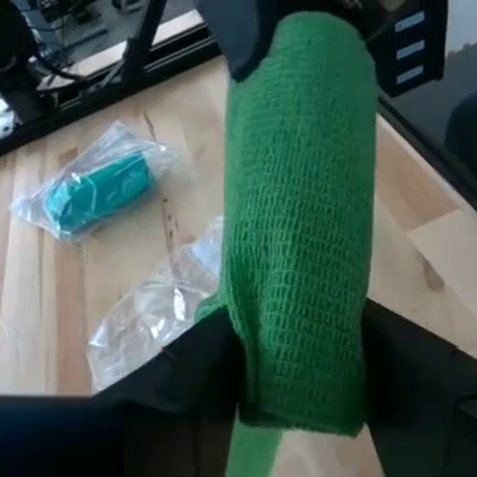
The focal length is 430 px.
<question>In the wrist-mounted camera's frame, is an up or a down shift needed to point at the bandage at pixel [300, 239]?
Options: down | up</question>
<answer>up</answer>
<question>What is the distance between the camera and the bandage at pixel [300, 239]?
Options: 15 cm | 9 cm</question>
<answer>9 cm</answer>
